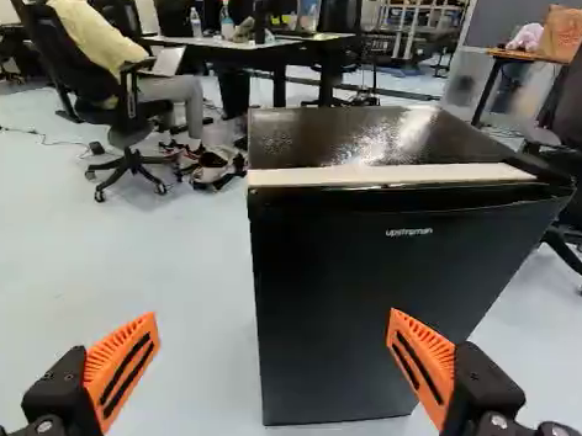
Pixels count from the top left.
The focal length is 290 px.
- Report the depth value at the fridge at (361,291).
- Approximately 50.6 centimetres.
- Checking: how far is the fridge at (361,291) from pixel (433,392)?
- Approximately 38.8 centimetres.
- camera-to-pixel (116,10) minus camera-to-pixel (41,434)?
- Approximately 214.5 centimetres.
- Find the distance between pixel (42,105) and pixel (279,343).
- Approximately 480.0 centimetres.
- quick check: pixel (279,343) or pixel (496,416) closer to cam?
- Pixel (496,416).
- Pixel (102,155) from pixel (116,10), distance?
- Approximately 105.4 centimetres.
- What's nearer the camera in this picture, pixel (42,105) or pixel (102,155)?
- Pixel (102,155).
